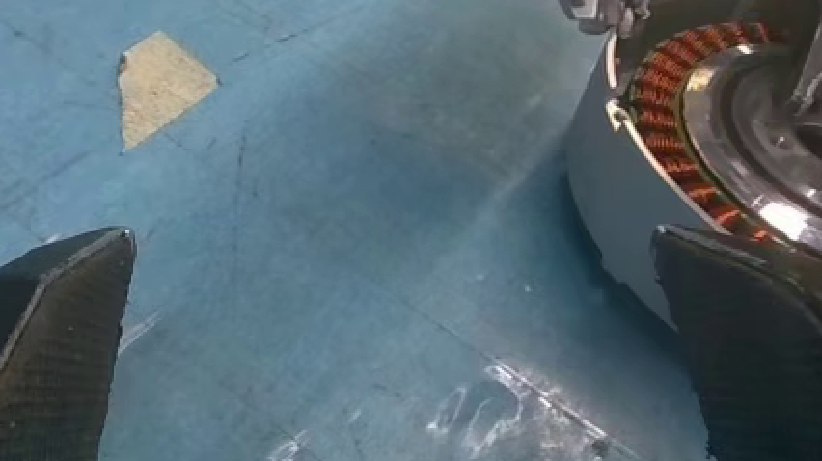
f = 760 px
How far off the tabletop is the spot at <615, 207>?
20 mm
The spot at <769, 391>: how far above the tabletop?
52 mm
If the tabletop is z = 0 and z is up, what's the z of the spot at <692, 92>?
27 mm
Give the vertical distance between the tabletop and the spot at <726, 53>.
27 mm
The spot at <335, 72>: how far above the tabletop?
0 mm
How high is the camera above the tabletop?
120 mm
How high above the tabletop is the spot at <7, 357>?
56 mm
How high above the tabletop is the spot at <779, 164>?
29 mm
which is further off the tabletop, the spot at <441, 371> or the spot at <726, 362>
The spot at <726, 362>
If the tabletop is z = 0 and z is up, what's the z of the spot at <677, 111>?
26 mm
